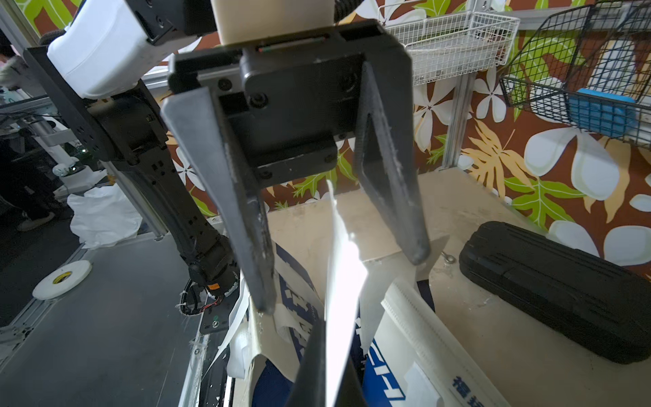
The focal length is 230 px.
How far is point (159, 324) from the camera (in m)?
0.51
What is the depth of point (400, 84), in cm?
9.5
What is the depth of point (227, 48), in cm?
10.2
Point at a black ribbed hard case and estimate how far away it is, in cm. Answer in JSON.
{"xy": [550, 282], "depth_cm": 37.6}
